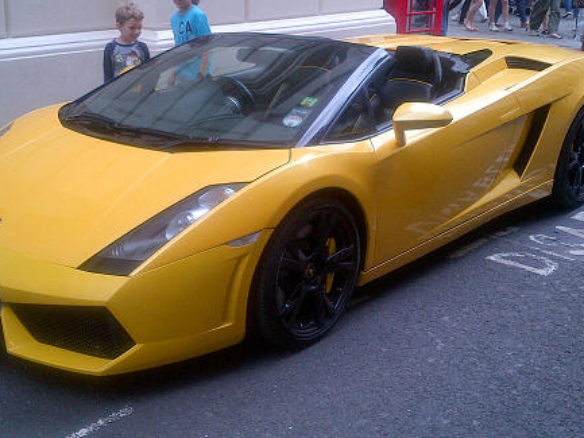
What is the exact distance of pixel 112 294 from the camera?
288cm

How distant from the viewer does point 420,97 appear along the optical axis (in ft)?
14.3

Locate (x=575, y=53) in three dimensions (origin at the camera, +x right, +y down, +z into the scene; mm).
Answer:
(1880, -1105, 5641)

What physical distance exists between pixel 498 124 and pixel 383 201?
1072mm

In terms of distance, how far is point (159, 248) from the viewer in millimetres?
2995

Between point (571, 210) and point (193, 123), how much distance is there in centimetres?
299

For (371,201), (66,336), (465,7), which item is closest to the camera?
(66,336)

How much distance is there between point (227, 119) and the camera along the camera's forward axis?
380 centimetres

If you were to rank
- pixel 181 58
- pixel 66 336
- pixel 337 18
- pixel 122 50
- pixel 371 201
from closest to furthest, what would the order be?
pixel 66 336 → pixel 371 201 → pixel 181 58 → pixel 122 50 → pixel 337 18

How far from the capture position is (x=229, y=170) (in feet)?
10.9

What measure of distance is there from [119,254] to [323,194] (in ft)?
3.11

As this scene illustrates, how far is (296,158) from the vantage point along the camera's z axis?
11.4 feet

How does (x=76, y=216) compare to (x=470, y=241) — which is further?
(x=470, y=241)

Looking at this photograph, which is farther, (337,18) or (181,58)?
(337,18)

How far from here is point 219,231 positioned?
310 centimetres

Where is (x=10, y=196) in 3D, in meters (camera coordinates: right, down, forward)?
(-1.17, -0.09, 3.40)

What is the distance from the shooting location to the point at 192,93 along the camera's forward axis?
405 cm

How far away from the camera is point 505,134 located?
4659 mm

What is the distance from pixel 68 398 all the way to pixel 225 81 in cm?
173

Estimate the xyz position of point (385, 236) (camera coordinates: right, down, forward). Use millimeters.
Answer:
(434, 82, 3931)

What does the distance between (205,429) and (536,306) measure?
1.94m

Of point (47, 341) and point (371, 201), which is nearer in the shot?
point (47, 341)

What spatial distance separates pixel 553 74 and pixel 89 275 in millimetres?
3315
